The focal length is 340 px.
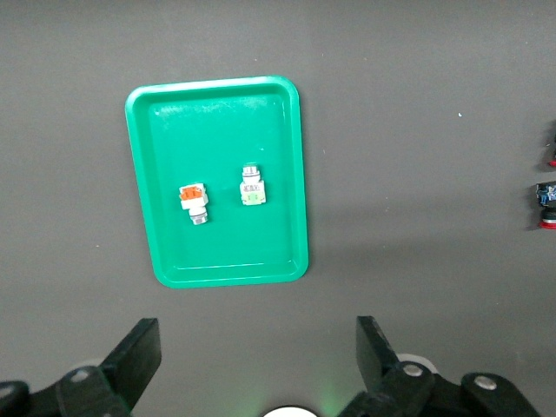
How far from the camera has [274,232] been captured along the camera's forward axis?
579 millimetres

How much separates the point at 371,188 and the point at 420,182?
0.083m

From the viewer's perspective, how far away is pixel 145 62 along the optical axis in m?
0.513

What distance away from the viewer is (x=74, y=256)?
595mm

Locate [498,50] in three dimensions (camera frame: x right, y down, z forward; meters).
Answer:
(0.330, -0.245, 0.506)

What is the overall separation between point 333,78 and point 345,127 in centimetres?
7.6

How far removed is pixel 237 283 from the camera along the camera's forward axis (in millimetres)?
577

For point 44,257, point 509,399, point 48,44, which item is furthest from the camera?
point 44,257

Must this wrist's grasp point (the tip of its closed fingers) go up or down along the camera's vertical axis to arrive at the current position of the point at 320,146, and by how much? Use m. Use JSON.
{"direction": "up", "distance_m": 0.169}

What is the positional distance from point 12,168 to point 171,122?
0.282 metres

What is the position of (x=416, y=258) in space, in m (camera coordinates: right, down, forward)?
(0.240, 0.081, 0.592)

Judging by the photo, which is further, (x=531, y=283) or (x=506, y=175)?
(x=531, y=283)

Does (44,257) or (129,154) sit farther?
(44,257)

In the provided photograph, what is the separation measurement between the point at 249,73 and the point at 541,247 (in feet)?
1.901

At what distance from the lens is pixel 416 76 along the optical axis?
516 mm

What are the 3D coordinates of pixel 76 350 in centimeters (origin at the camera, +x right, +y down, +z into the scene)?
(-39.6, 26.8, 64.5)

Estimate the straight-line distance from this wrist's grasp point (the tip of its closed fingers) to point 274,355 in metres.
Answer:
0.526

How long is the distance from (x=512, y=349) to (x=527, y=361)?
0.139ft

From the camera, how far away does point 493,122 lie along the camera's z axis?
532 millimetres

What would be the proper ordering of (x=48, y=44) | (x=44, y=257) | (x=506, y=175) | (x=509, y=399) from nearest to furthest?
1. (x=509, y=399)
2. (x=48, y=44)
3. (x=506, y=175)
4. (x=44, y=257)

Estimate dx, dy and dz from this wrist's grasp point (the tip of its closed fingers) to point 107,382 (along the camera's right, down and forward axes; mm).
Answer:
(-43, -10, -61)

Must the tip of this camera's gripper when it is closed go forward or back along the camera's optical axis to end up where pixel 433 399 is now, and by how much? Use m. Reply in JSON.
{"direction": "back", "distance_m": 0.066}

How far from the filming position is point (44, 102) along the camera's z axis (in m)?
0.528

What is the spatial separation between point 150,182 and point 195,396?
440 mm

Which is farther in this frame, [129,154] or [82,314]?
[82,314]

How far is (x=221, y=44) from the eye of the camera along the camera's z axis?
19.95 inches

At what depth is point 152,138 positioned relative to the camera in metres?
0.542
